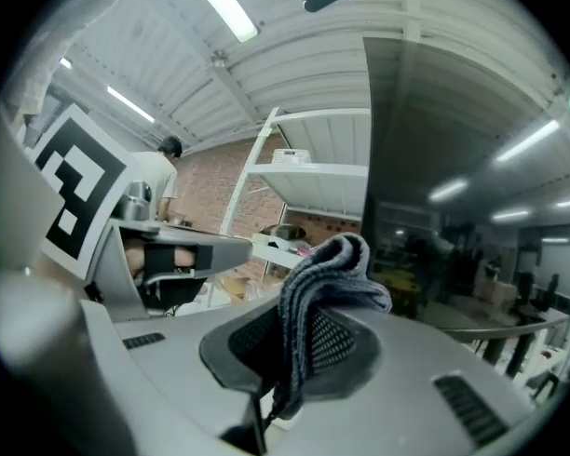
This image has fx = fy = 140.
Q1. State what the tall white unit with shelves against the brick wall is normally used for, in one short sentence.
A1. It is normally used for storing things on its shelves.

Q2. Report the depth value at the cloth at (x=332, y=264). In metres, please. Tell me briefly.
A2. 0.08 metres, roughly.

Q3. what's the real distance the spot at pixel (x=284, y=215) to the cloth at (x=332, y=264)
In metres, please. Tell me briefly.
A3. 1.24 metres or so.

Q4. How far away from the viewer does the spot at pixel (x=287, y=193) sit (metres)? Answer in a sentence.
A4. It's roughly 1.01 metres from the lens.

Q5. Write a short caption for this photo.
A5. Robot gripper with a blue-grey cloth in a workshop

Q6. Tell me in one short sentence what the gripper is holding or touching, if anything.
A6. The gripper is holding a folded blue-grey cloth.

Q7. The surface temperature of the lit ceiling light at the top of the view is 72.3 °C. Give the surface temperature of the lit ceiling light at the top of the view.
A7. 72.3 °C

